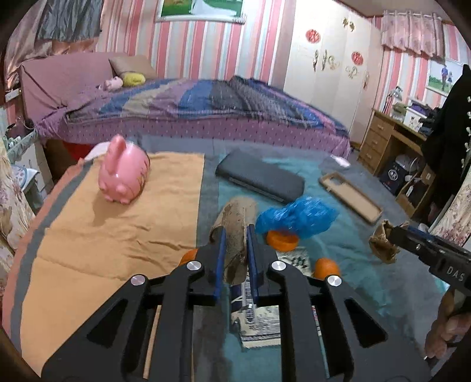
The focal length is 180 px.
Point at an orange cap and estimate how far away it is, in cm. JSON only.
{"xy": [281, 239], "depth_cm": 20.5}
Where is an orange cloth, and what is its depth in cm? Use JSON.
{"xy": [103, 235], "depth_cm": 17.9}
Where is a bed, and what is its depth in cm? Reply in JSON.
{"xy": [206, 111], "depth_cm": 77.7}
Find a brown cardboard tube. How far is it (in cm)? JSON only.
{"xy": [235, 235], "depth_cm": 10.9}
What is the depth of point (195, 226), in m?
0.224
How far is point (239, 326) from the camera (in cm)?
12.7
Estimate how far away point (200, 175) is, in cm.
30.3
